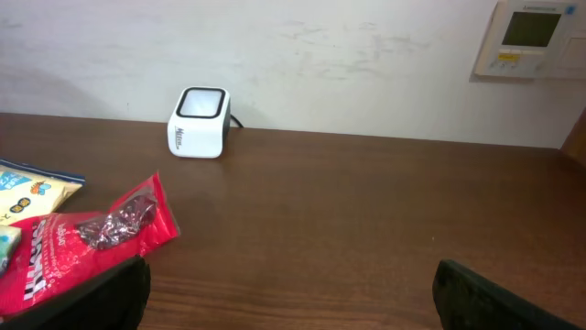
Measured from the camera, is the spot at pixel 142,138 farther than the spot at pixel 286,252? Return a boolean. True
Measured from the camera, is the spot at pixel 229,228 farther than the spot at pixel 369,160? Return a boolean. False
Measured from the camera, is the spot at pixel 243,144 farther than the spot at pixel 194,269? Return a boolean. True
what depth is the spot at pixel 417,67 at
Report lengths in centimetres. Digits only. 55.1
